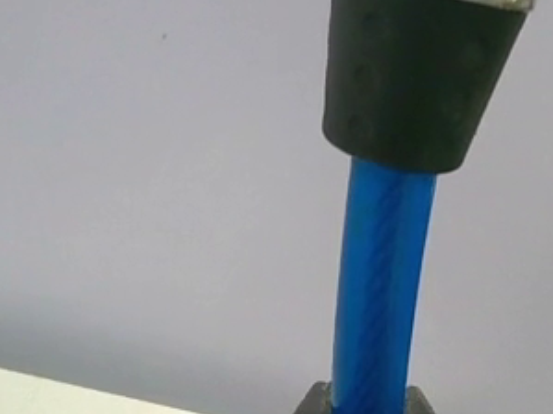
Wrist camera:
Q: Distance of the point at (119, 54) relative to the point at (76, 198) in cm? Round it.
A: around 16 cm
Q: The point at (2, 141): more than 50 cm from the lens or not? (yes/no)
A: yes
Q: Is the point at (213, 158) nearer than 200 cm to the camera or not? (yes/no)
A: yes
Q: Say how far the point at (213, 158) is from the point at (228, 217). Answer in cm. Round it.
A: around 7 cm
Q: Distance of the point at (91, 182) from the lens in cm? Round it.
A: around 78 cm
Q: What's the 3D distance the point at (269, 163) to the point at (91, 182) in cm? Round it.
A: around 18 cm
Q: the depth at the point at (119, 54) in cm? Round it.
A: around 73 cm
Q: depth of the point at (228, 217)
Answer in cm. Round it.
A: around 79 cm
